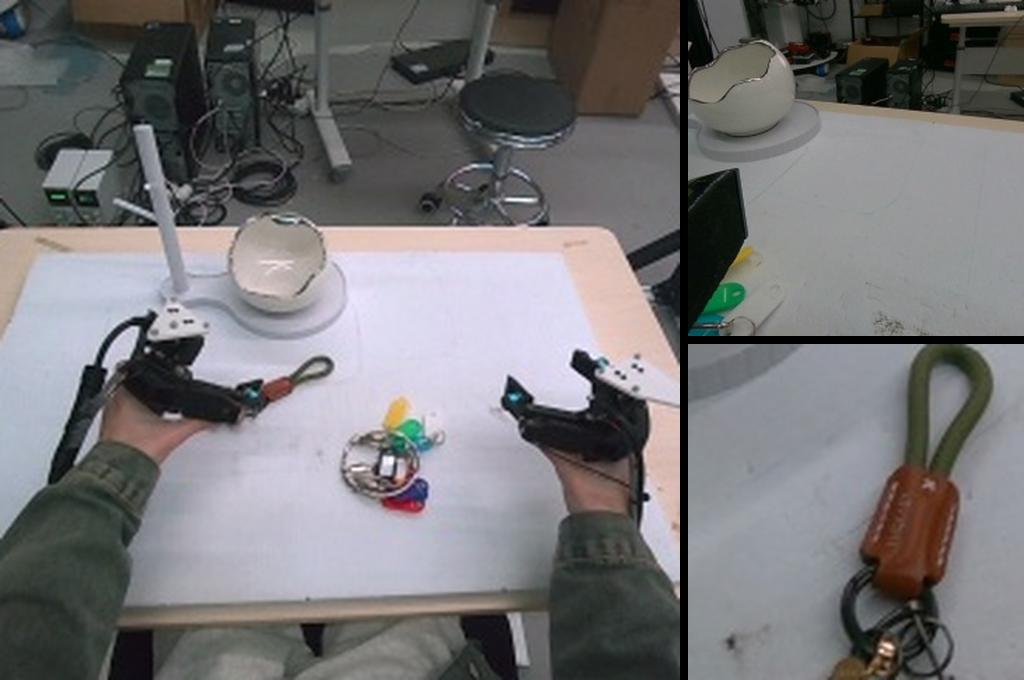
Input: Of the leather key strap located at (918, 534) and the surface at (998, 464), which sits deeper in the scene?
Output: surface at (998, 464)
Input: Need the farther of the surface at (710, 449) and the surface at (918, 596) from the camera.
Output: surface at (710, 449)
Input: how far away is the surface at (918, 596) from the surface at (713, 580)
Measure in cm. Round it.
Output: 6
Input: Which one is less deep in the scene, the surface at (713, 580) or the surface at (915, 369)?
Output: surface at (713, 580)
